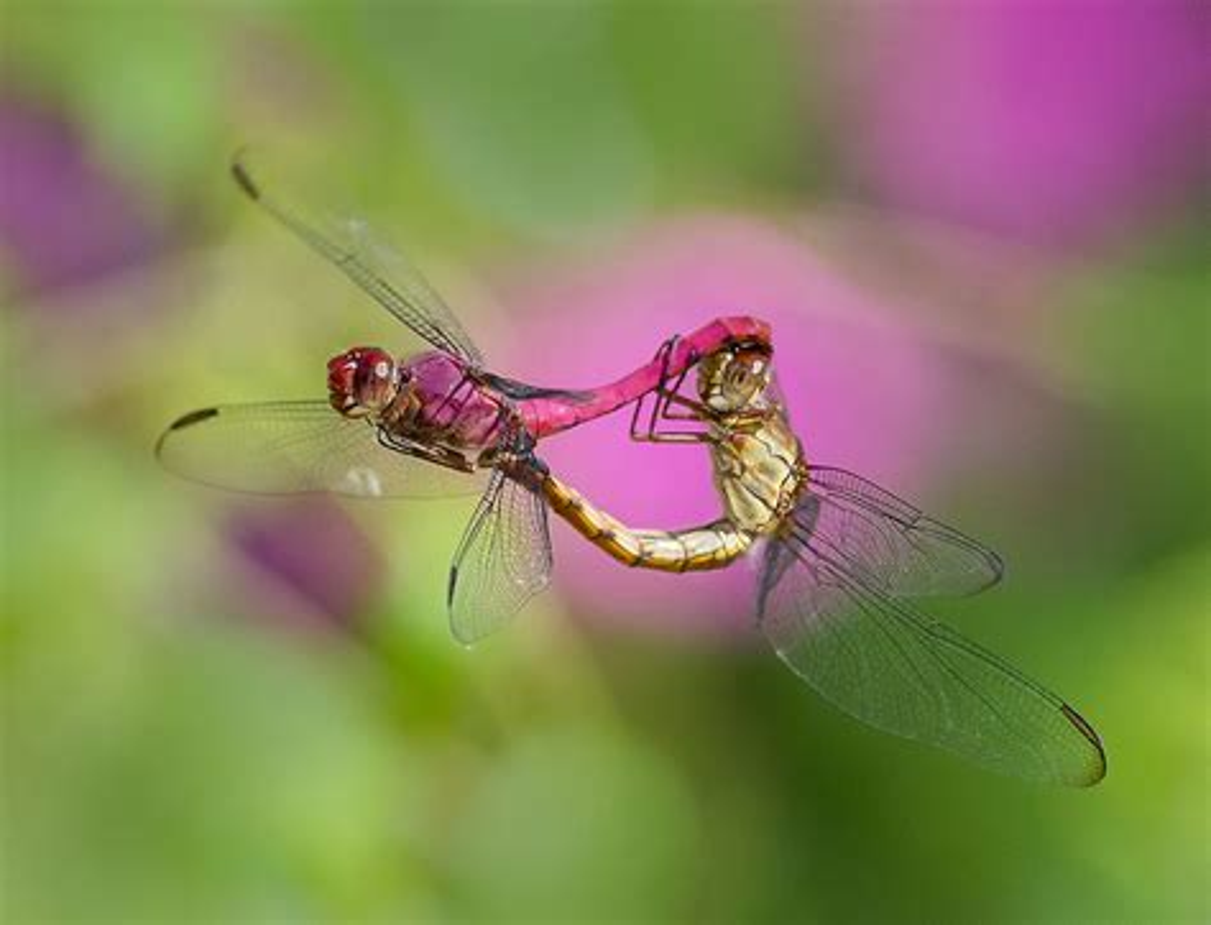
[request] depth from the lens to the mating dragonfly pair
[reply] 0.274 meters.
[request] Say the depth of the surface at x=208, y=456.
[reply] 0.305 meters.
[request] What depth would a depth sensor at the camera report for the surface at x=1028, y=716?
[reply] 0.274 meters.
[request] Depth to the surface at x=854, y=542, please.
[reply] 0.285 meters.
